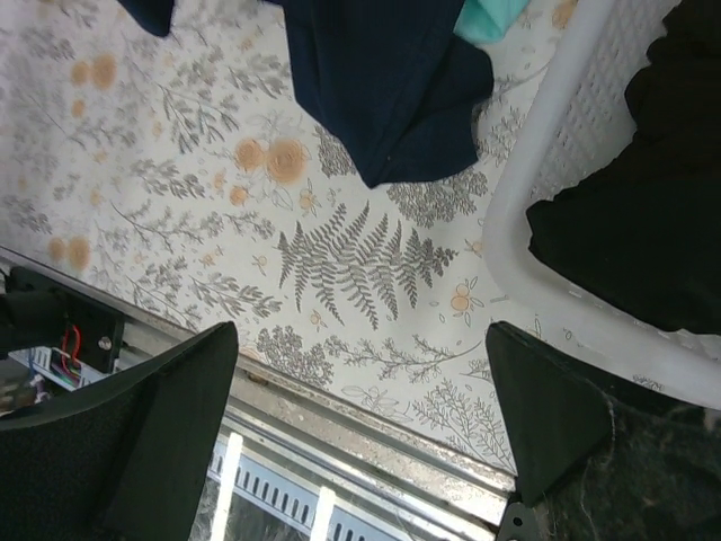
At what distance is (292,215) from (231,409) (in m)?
0.194

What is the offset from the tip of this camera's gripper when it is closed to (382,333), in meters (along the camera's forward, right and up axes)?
(0.207, 0.015, -0.028)

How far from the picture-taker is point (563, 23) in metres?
0.296

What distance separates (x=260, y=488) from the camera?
1.341 feet

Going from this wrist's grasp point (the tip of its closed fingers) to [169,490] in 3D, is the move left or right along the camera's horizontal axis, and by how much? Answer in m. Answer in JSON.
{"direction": "left", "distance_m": 0.044}

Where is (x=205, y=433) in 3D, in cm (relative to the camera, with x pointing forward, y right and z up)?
(12.0, -4.4, -4.3)

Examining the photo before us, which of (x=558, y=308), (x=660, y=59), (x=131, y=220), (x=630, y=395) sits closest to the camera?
(x=630, y=395)

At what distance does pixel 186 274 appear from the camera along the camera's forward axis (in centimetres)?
43.8

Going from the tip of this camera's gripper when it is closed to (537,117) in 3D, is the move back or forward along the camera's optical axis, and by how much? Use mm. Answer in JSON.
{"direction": "forward", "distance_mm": 58}

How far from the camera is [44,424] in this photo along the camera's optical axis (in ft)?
0.216

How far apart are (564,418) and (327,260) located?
0.294 meters

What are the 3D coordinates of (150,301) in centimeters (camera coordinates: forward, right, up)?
(45.9, -22.4, -2.7)

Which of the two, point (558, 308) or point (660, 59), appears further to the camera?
point (660, 59)

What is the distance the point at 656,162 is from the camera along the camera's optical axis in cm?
22.9

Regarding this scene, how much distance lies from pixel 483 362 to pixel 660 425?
0.869 ft

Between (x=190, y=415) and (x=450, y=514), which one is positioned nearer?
(x=190, y=415)

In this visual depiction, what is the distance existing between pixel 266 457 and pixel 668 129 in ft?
1.289

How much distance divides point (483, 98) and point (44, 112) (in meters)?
0.519

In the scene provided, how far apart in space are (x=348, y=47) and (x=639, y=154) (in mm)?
210

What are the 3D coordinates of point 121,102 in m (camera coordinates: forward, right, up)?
(0.469, -0.262, 0.187)

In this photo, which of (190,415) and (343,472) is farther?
(343,472)

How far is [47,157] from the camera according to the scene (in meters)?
0.521

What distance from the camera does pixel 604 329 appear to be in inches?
7.86

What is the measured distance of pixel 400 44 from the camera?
0.994 feet

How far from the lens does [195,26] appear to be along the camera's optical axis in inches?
16.70

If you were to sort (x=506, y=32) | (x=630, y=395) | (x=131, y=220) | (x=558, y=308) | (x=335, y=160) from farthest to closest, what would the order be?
(x=131, y=220) > (x=335, y=160) > (x=506, y=32) > (x=558, y=308) > (x=630, y=395)

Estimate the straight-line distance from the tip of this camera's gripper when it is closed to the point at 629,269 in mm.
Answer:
135
